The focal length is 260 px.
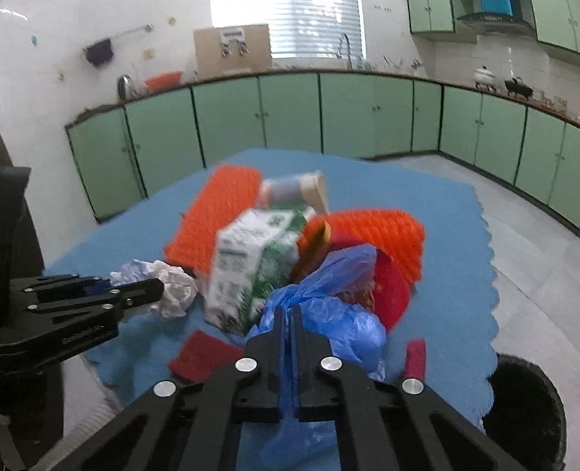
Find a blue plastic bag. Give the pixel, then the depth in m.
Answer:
[337,322], 0.120 m

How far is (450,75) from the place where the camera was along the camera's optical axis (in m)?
2.213

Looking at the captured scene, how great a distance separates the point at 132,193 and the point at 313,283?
175.1 cm

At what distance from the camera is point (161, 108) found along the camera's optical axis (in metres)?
1.327

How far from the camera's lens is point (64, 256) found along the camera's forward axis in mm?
326

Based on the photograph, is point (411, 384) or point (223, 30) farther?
point (223, 30)

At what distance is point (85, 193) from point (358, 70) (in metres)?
2.189

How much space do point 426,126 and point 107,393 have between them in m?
2.739

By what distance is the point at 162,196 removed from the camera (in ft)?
1.552

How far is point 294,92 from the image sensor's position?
1624 millimetres

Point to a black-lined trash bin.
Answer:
(525, 416)

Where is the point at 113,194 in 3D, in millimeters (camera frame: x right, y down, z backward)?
(-1174, -286, -1448)

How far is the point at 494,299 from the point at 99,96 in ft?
7.986

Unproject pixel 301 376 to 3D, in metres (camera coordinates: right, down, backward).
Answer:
(0.004, 0.045, -0.075)

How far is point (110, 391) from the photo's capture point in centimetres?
15.2

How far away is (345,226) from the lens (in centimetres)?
20.1

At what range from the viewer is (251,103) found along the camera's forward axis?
157.0cm

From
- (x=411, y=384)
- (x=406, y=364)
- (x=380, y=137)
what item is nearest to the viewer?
(x=411, y=384)

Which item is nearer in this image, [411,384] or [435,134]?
[411,384]
